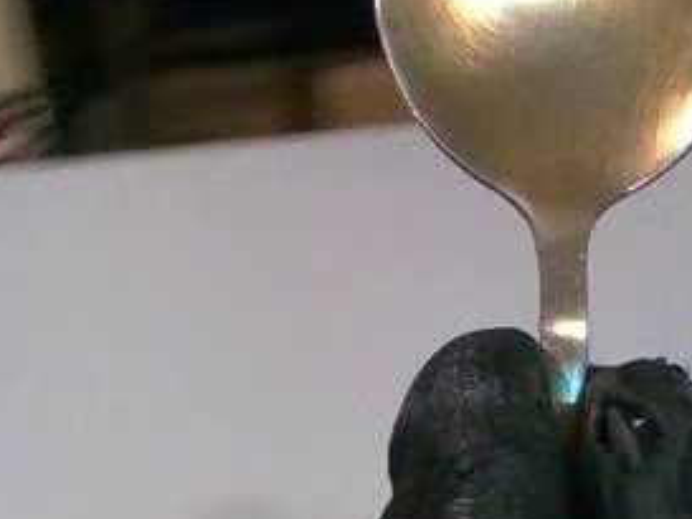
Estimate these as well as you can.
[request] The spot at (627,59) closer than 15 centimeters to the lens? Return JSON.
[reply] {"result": true}
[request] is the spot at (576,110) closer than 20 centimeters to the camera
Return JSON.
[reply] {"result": true}
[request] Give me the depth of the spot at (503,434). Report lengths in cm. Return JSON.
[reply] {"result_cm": 7.8}
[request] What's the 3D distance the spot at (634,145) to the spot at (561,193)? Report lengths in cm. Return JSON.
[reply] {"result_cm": 1.0}
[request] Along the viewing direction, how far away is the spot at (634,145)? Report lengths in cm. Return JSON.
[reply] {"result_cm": 11.4}
